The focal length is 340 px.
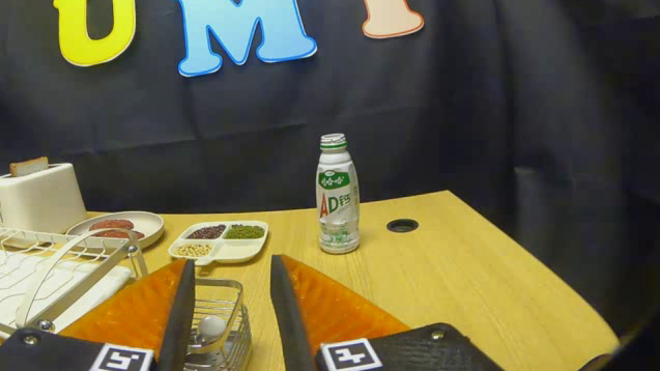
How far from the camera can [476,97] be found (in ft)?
2.487

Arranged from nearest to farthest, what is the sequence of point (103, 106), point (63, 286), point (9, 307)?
point (9, 307) → point (63, 286) → point (103, 106)

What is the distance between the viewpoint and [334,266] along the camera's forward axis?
0.454 metres

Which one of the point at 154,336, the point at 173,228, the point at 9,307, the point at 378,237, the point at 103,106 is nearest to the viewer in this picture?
the point at 154,336

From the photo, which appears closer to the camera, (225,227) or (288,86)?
(225,227)

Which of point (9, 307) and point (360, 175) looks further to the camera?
point (360, 175)

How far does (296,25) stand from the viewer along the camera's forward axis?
0.691m

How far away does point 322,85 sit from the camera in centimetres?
73.5

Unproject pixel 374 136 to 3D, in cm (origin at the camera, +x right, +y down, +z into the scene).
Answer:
(10.5, -12.5, 77.6)

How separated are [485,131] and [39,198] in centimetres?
98.8

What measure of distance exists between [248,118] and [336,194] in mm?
389

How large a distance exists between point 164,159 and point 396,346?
2.587 feet

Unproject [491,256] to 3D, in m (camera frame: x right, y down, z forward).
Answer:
(0.224, 0.116, 0.414)

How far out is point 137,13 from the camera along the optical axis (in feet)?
2.070

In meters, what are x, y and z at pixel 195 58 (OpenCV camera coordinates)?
(-0.302, -0.334, 0.684)

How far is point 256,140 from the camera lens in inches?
29.73

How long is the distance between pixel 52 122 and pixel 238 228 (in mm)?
642

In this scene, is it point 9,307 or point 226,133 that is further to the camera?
point 226,133

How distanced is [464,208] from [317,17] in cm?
56.6

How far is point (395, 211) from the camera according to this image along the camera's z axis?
2.118 ft

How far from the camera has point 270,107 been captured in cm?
73.8

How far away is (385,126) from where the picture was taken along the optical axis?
0.772m

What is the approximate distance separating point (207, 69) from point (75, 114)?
0.393m
